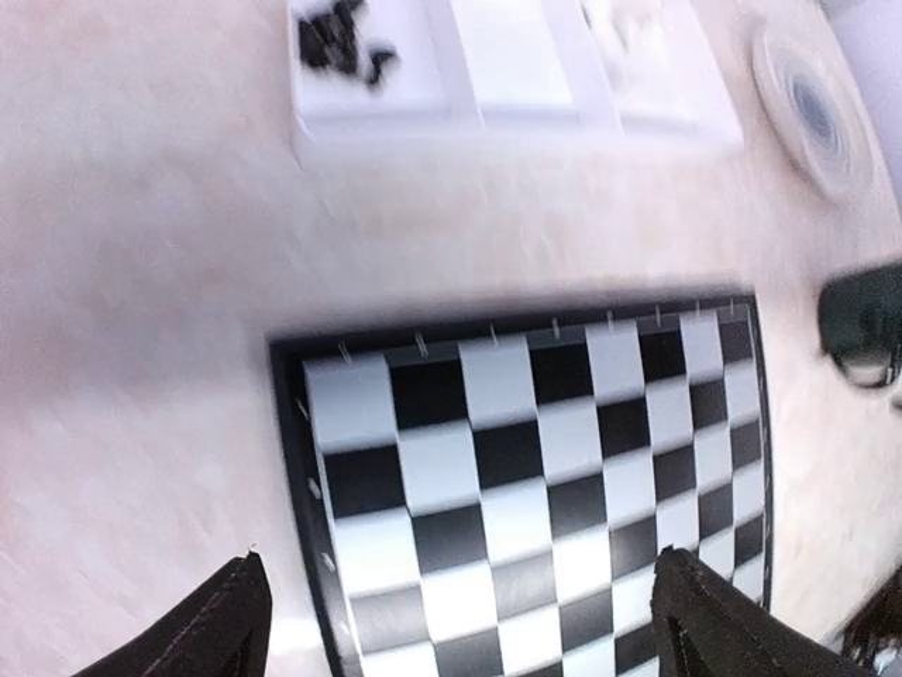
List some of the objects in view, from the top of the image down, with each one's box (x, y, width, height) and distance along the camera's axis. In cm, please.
1. white compartment tray: [288, 0, 453, 161], 25.0 cm
2. black chess piece: [327, 16, 32, 62], 22.2 cm
3. black chess piece: [299, 20, 29, 51], 22.0 cm
4. black chess piece: [365, 48, 34, 42], 22.9 cm
5. dark green object: [819, 264, 83, 124], 28.9 cm
6. black and white chessboard: [272, 296, 499, 381], 21.8 cm

